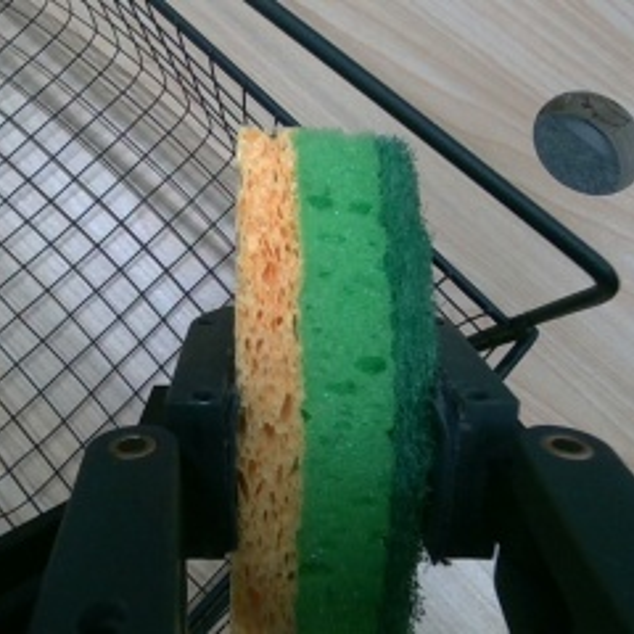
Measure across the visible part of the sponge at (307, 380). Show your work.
Real size: about 2.6 cm
Edges: (238, 380), (431, 382)
Apparent size = sqrt((431 - 238)^2 + (382 - 380)^2) = 193 px
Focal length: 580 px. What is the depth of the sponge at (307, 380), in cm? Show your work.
Distance from the camera = focal length * real size / apparent size = 580 * 2.6 / 193 = 7.8 cm
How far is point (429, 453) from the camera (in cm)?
7.7
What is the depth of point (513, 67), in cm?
25.0
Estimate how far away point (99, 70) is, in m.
0.239
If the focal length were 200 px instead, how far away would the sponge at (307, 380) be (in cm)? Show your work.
Distance from the camera = focal length * real size / apparent size = 200 * 2.6 / 193 = 2.7 cm
